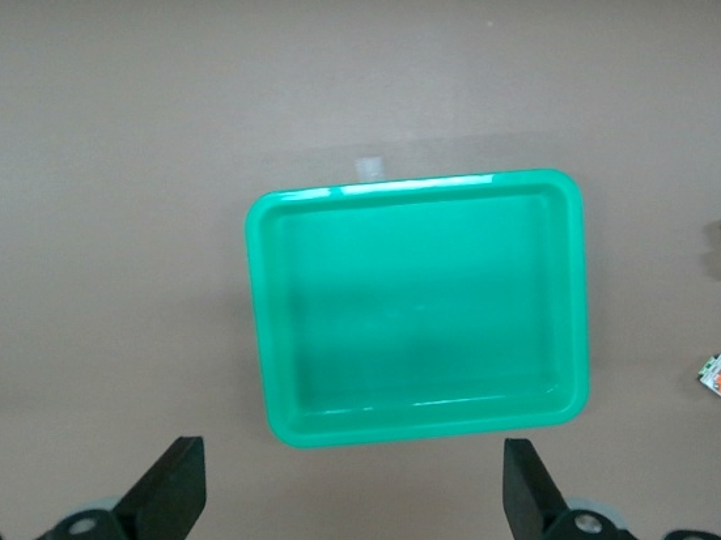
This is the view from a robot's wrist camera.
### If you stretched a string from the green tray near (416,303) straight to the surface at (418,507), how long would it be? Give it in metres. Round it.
0.23 m

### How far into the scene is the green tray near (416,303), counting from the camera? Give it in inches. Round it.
21 in

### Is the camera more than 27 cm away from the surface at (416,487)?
yes

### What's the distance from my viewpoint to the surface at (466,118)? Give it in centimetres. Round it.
50 cm

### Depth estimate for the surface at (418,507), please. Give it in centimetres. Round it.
56 cm

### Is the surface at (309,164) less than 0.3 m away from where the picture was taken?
no

